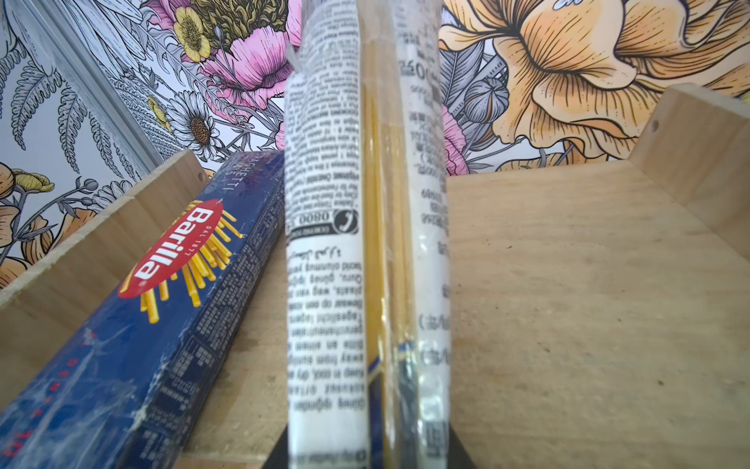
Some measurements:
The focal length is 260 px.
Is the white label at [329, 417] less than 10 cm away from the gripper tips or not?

yes

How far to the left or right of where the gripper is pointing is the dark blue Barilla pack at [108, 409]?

3.7 in to the left

